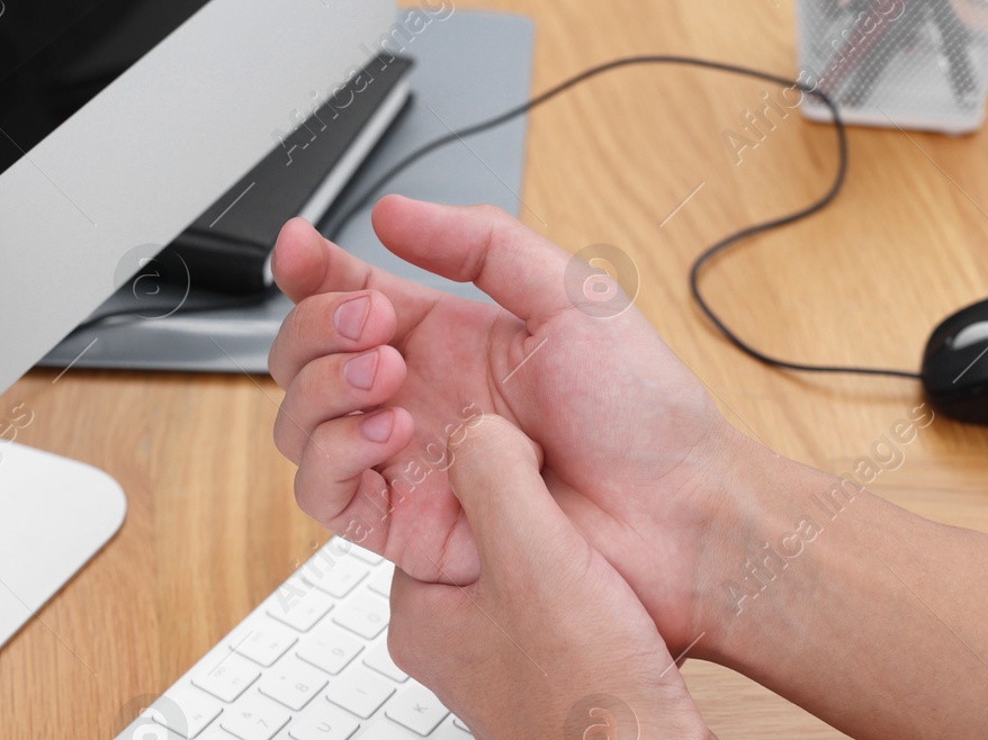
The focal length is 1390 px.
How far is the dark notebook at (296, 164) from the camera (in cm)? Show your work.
Endpoints: (171, 271), (409, 57)
Physical span ≈ 20.0 cm
Span in the image = sqrt((409 - 171)^2 + (271 - 57)^2) = 320 px
Distance = focal length * physical span / span in the image = 1390 * 20.0 / 320 = 86.9 cm
